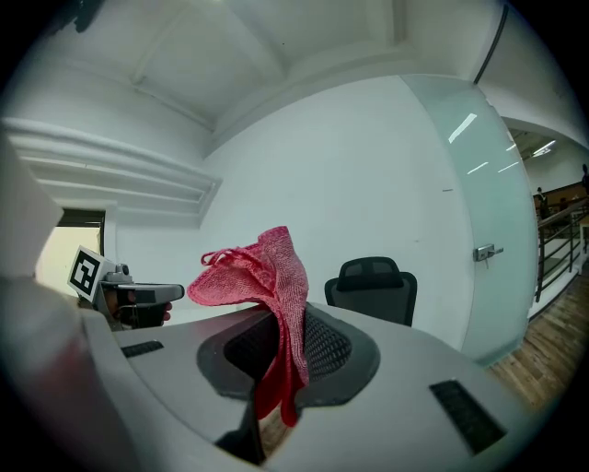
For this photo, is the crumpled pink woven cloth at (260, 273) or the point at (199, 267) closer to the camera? the crumpled pink woven cloth at (260, 273)
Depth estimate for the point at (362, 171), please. 84.5 cm
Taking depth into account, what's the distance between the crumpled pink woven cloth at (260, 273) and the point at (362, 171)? 99.8 cm
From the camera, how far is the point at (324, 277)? 94.2 cm
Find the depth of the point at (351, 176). 87.5 cm
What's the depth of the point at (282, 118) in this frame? 110.7 cm
